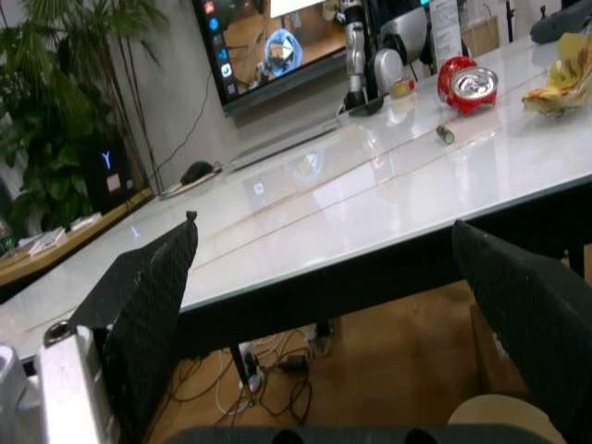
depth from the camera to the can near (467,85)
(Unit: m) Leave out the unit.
0.39

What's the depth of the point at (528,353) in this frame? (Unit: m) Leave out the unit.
0.08

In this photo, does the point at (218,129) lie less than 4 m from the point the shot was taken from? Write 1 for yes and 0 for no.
1

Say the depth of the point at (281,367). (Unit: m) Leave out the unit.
1.39

